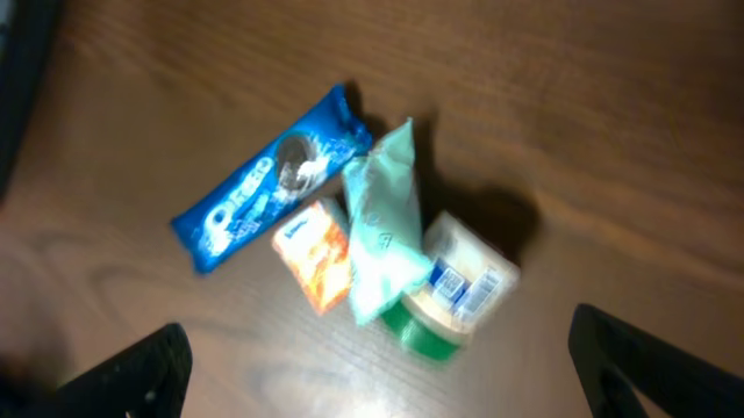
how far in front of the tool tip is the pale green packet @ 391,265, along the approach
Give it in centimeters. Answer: 11.9
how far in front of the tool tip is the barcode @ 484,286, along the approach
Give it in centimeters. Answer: 11.5
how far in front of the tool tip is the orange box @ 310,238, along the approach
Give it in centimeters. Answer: 18.4
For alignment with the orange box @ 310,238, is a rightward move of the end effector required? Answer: Nope.
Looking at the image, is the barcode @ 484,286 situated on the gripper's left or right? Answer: right
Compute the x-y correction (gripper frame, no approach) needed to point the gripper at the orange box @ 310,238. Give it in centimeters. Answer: left 4.6 and down 7.2
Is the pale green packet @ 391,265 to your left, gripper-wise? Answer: Nope.
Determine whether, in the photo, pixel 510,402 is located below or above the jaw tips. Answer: Below.
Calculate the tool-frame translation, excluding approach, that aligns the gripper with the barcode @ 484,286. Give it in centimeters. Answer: right 6.9 and down 6.6
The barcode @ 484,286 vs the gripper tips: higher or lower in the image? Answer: Higher.
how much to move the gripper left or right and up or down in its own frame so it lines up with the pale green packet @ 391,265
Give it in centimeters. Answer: right 1.3 and down 5.4
